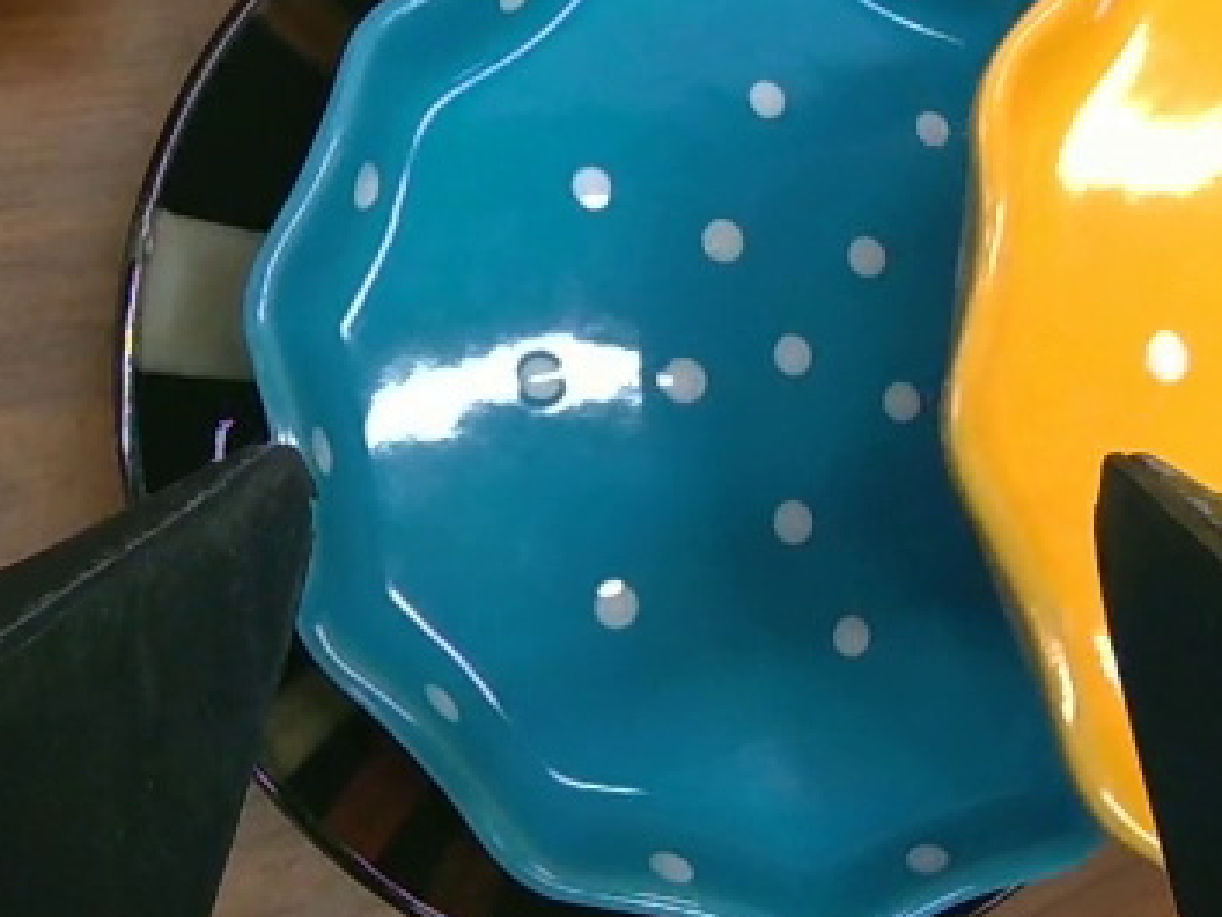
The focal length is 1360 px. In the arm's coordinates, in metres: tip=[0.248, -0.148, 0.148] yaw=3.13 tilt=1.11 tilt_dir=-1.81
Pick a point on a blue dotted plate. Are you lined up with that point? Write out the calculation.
Blue dotted plate: pixel (602, 296)
Going straight down, the gripper lands at: (494, 507)
Gap right in the picture: about 0.019 m
Gap up in the picture: about 0.037 m
Picture right, in the arm's axes = (cos(yaw), sin(yaw)) = (cos(3.13), sin(3.13)) = (-1.000, 0.012)
Picture up, in the arm's axes = (-sin(yaw), cos(yaw)) = (-0.012, -1.000)
Move = gap right * picture right + gap up * picture up = 0.019 * (-1.000, 0.012) + 0.037 * (-0.012, -1.000) = (-0.019, -0.037) m
Goal = tip + move = (0.248, -0.148) + (-0.019, -0.037) = (0.229, -0.185) m
Distance to move = sqrt((-0.019)^2 + (-0.037)^2) = 0.042 m
Lined up (within 0.02 m)? 0.042 >= 0.02, so no
